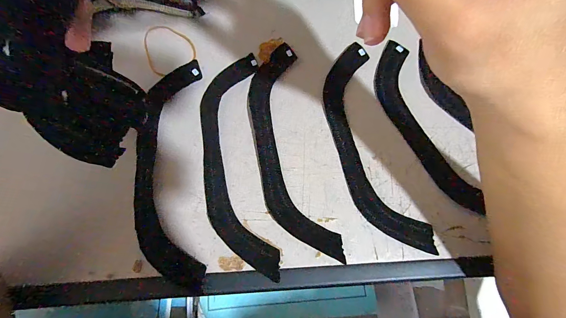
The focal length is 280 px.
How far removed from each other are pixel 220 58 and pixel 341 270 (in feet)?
0.819

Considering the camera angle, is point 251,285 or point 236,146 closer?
point 251,285

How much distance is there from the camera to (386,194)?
0.274 meters

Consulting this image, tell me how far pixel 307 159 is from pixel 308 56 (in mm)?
116

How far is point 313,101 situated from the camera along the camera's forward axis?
0.967 feet

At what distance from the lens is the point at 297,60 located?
303 millimetres

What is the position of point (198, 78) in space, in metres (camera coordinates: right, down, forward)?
(-0.090, -0.085, 0.293)

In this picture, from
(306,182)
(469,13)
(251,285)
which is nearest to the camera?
(469,13)

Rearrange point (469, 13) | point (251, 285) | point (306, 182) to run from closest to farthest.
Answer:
point (469, 13), point (251, 285), point (306, 182)

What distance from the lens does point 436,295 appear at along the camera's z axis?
354mm

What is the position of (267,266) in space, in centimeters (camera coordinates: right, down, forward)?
(-1.4, 9.8, 25.3)

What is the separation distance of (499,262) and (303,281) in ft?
0.544

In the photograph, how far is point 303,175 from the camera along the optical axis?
27.6 centimetres

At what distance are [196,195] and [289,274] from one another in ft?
0.374

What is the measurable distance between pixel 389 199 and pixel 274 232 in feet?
0.384

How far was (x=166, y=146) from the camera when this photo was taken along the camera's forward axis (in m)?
0.270

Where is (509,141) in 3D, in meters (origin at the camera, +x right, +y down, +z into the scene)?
(0.127, -0.010, 0.155)

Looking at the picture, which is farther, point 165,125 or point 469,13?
point 165,125

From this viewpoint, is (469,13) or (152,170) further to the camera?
(152,170)

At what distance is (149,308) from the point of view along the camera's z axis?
0.320 meters

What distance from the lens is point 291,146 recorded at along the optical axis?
0.282 meters

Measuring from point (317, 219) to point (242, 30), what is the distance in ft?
0.729

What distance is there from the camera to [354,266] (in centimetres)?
25.9
